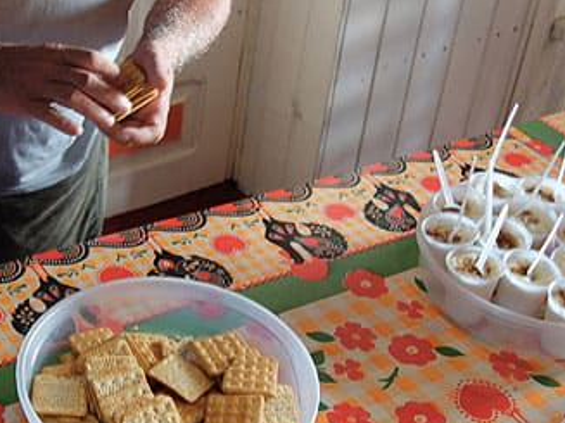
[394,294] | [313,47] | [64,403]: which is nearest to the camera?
[64,403]

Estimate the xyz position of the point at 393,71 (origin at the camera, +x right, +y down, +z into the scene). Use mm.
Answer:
(297, -378, 3137)

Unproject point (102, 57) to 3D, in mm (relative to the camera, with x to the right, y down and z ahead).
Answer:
(-235, -201, 1496)

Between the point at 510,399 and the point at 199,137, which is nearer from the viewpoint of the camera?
the point at 510,399

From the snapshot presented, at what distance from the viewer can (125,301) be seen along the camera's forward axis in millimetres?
1580

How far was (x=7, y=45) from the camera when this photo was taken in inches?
58.7

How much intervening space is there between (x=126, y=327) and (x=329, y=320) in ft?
0.96

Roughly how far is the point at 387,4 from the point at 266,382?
1731 millimetres

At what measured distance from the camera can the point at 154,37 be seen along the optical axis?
170cm

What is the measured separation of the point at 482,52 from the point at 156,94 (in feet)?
6.11

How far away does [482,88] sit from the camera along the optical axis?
11.1ft

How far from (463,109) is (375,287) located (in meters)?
1.75

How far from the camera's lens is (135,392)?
54.8 inches

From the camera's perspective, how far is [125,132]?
1.57 meters

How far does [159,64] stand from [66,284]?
13.4 inches

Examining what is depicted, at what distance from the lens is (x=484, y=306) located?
164 cm

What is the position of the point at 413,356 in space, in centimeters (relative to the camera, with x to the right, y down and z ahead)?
(18, 20, 162)

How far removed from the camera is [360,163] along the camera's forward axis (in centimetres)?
328

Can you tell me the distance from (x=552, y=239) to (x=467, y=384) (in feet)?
0.98

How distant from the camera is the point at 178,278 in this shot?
1.64 meters

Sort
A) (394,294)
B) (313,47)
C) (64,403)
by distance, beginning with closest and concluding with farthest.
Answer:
(64,403) → (394,294) → (313,47)

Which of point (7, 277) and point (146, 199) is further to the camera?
point (146, 199)
